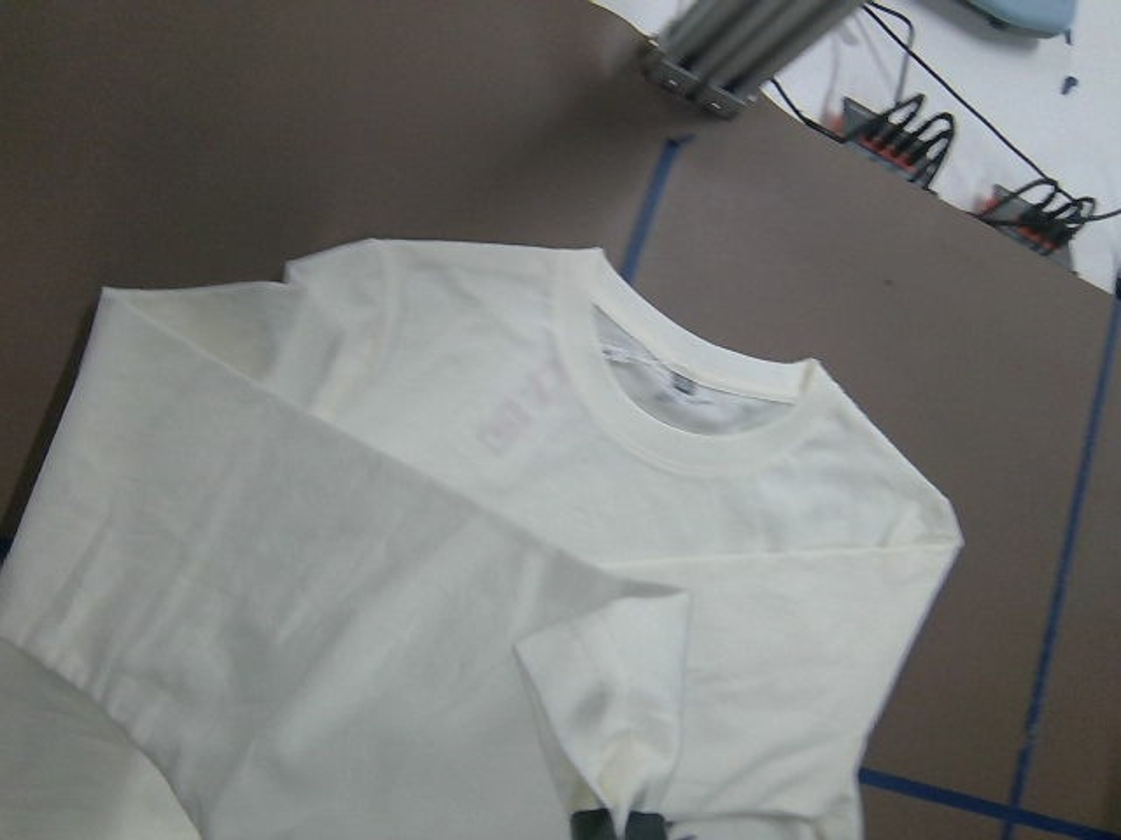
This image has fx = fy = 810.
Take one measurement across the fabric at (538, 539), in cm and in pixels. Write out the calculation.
Real size ≈ 55.4 cm
Edge pixels: (18, 539), (958, 539)
Size in pixels = 958 − 18 = 940 px
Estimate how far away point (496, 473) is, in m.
0.452
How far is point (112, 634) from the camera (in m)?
0.373
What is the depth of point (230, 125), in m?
0.421
